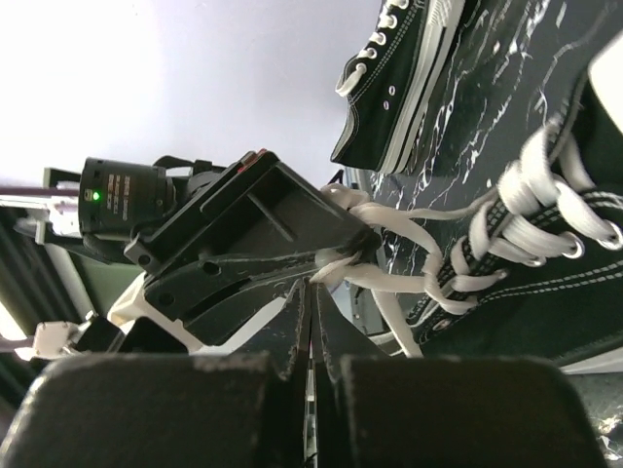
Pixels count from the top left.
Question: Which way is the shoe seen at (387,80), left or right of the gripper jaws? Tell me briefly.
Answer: Confirmed: right.

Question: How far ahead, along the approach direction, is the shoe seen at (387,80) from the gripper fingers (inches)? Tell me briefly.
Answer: 10.1 inches or so.

